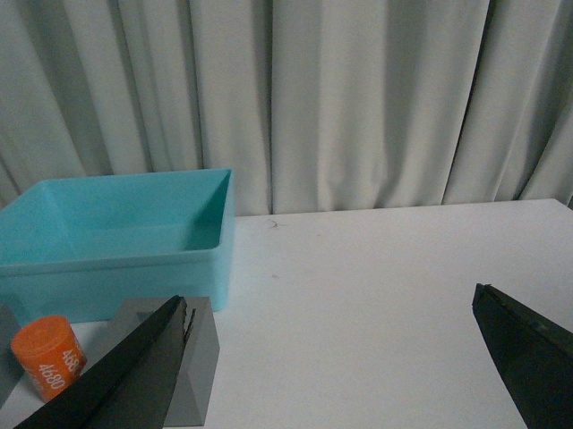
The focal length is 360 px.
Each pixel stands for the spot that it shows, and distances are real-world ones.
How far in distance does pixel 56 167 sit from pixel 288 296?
0.45m

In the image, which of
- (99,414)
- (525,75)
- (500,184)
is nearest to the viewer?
(99,414)

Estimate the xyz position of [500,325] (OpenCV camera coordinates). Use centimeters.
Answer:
(5.4, 2.7, 8.9)

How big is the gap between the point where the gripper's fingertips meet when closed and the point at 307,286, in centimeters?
41.1

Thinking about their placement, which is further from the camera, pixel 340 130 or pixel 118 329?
pixel 340 130

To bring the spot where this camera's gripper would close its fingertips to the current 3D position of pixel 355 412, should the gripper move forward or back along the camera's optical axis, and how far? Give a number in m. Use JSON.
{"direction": "forward", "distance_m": 0.247}

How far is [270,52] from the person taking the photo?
522mm

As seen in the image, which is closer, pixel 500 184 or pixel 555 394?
pixel 555 394

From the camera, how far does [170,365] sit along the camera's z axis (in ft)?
0.29

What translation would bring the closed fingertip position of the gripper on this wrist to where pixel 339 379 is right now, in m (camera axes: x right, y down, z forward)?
(0.048, 0.149, 0.279)

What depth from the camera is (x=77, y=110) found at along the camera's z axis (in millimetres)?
562

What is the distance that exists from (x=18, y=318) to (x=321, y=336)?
376 mm

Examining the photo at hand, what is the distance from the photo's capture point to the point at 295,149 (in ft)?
1.95

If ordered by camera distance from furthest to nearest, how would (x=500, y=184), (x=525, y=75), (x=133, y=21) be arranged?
(x=500, y=184) > (x=525, y=75) > (x=133, y=21)

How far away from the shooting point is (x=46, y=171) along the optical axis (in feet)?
1.96

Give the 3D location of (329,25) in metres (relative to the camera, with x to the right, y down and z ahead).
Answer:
(0.059, -0.267, 0.488)

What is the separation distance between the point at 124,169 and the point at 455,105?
0.55 metres

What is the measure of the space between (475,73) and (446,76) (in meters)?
0.06

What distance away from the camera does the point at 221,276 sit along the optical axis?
0.44m

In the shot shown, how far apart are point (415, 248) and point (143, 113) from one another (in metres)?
0.48

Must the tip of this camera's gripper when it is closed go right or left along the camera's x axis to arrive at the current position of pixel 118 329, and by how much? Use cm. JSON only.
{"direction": "left", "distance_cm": 16.8}

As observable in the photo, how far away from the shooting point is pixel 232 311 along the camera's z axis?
18.37 inches

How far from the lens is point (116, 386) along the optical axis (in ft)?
0.22

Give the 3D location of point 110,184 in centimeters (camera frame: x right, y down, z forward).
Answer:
(-29.6, -5.8, 59.5)

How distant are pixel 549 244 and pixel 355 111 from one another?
1.249 ft

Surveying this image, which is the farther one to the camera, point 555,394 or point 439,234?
point 439,234

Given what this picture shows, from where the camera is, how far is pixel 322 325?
443 millimetres
